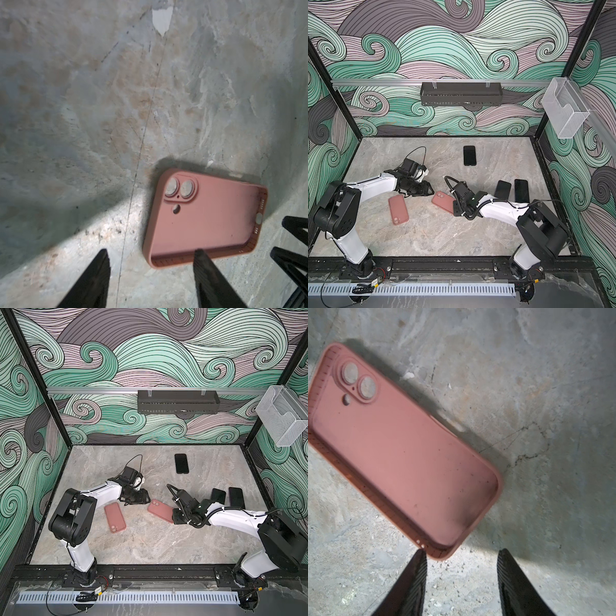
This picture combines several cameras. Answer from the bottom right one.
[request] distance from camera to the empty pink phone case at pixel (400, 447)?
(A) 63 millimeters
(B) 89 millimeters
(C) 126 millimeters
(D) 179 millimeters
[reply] C
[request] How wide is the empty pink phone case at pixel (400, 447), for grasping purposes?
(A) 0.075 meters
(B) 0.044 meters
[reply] A
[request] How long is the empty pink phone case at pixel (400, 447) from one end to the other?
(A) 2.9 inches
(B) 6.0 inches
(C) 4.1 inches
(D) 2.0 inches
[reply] B
